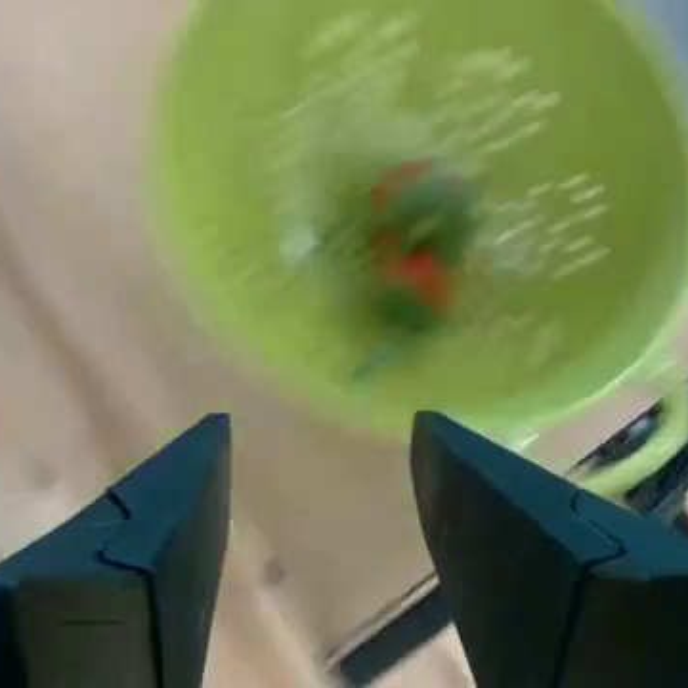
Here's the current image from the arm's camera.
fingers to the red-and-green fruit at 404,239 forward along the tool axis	0.12 metres
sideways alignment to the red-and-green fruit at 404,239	Right: 0.03 metres
